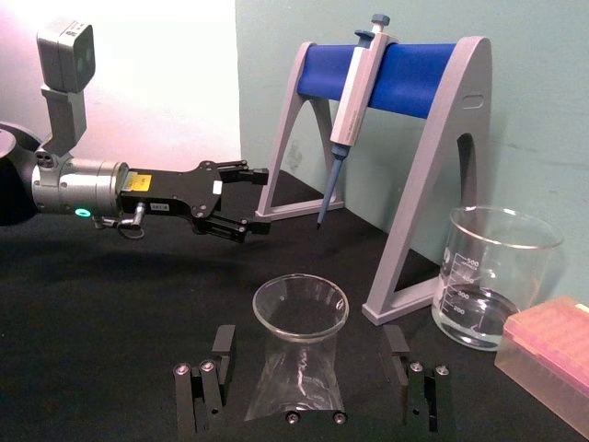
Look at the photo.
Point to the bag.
not in the image
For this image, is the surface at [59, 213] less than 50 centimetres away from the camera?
yes
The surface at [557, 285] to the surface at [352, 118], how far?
about 27.0 centimetres
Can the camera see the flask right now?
yes
